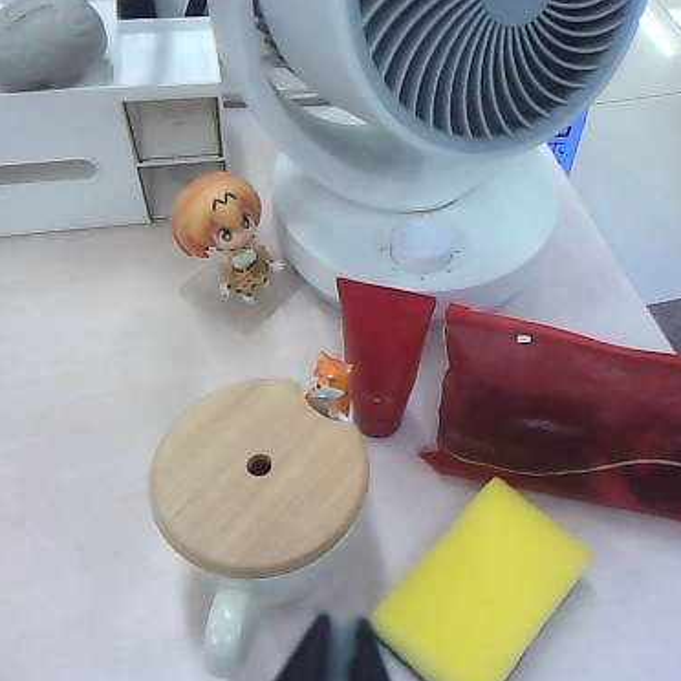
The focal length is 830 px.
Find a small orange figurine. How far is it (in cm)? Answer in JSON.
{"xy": [216, 205], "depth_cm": 50.0}
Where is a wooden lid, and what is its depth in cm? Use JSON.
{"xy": [257, 478], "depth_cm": 40.0}
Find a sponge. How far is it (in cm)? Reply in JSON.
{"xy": [462, 617], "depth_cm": 41.6}
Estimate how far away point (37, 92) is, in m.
0.51
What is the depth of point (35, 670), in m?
0.41
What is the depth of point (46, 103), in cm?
51.9
